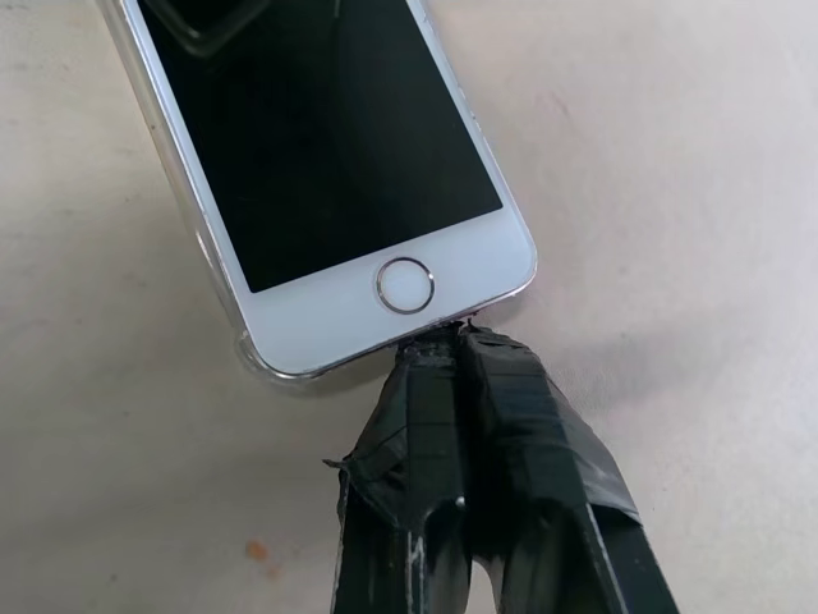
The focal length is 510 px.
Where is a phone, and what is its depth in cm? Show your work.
Position in the image: (410, 210)
Endpoints: (180, 203), (455, 82)
Apparent size = sqrt((455 - 180)^2 + (203 - 82)^2) = 300 px
Actual size ≈ 6.2 cm
Depth = focal length * actual size / apparent size = 510 * 6.2 / 300 = 10.5 cm
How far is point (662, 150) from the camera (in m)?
0.133
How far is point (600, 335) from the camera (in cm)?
11.5
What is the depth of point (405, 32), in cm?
10.8
